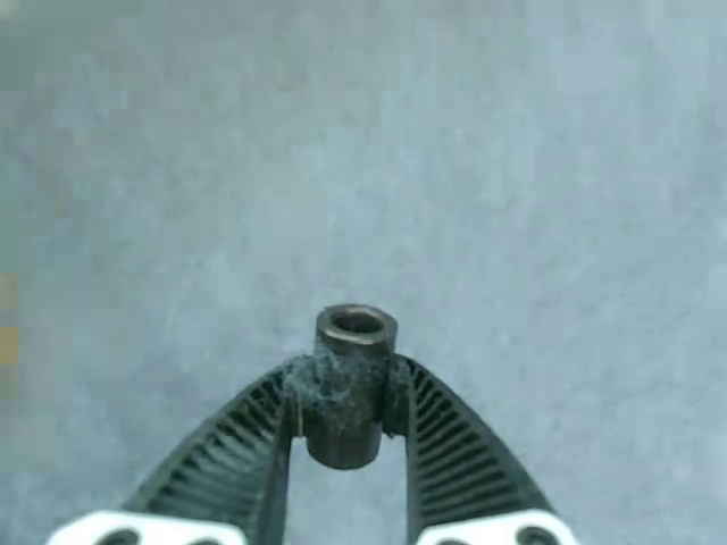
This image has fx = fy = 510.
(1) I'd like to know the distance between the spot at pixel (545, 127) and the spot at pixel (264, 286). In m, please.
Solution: Best guess: 0.132 metres.
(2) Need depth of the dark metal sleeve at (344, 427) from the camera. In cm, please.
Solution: The camera is 11.3 centimetres from the dark metal sleeve at (344, 427).
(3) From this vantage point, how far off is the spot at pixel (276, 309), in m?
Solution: About 0.210 metres.
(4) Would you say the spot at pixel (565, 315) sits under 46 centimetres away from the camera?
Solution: yes
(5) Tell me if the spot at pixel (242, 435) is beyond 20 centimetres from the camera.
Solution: no
